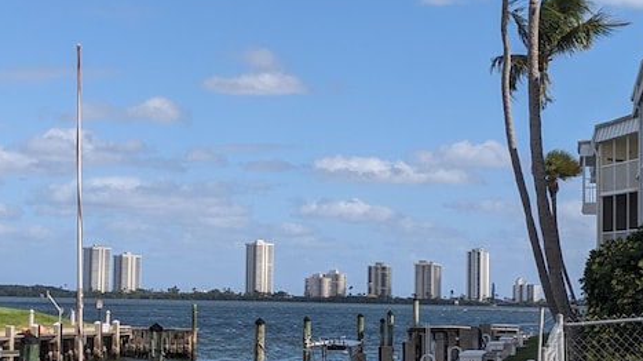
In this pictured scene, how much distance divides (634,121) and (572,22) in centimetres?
1251

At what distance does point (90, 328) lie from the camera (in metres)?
62.3

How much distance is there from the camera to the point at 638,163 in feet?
137

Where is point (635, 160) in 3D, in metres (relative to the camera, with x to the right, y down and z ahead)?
(12.00, -0.76, 43.55)

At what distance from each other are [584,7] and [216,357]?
4042 centimetres

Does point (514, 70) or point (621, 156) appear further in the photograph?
point (621, 156)

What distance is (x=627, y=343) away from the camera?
15.8m

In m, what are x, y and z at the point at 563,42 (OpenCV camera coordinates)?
(6.52, -3.72, 30.64)

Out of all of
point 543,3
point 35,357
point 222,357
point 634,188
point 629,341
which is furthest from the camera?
point 222,357

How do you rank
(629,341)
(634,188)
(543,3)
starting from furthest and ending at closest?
(634,188)
(543,3)
(629,341)

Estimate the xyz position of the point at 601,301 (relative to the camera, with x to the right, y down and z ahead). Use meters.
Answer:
(4.10, 1.77, 16.68)

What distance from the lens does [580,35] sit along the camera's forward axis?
30.3 m

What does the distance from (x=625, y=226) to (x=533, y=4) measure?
21.6m

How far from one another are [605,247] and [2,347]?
36975mm

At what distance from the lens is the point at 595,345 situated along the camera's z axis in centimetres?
1592

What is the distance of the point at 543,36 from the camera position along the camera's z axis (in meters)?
30.6

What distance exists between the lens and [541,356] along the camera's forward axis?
32.0ft

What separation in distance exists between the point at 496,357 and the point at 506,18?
9.61 m

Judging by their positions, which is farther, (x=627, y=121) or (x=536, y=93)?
(x=627, y=121)

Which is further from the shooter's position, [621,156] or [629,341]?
[621,156]

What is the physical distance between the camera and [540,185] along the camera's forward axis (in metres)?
23.1

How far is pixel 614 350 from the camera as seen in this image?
15763 millimetres

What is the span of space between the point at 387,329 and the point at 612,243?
3197 centimetres
